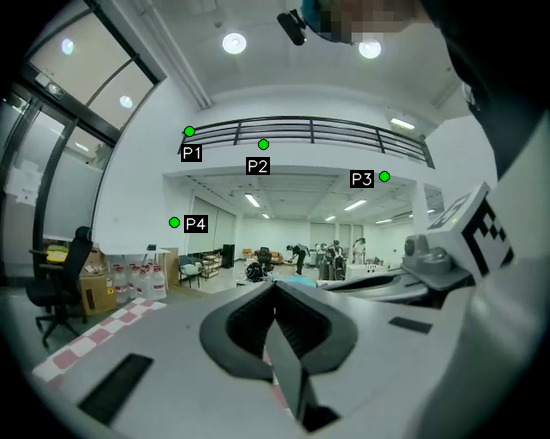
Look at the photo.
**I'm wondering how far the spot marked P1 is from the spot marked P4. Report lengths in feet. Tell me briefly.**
Around 7.8 ft, point to point.

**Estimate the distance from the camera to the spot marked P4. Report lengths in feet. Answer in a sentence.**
It's about 9.3 ft away.

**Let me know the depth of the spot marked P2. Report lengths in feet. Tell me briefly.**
Roughly 6.8 ft.

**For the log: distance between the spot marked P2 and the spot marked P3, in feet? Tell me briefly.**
Roughly 7.4 ft.

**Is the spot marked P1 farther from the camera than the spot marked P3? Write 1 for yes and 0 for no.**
1

